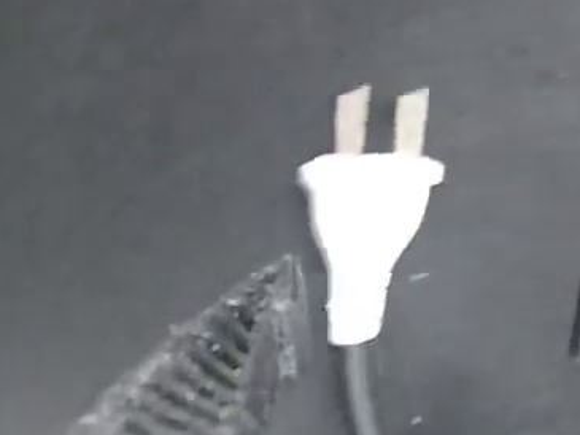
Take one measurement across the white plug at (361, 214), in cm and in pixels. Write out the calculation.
True size ≈ 2.5 cm
Endpoints: (312, 224), (426, 202)
Apparent size = sqrt((426 - 312)^2 + (224 - 202)^2) = 116 px
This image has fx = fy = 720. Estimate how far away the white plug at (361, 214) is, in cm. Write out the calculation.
Depth = focal length * true size / apparent size = 720 * 2.5 / 116 = 15.5 cm
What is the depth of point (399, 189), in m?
0.150
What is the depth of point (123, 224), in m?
0.143
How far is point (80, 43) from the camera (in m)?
0.137
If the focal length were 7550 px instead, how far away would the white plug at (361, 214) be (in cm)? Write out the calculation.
Depth = focal length * true size / apparent size = 7550 * 2.5 / 116 = 162.7 cm
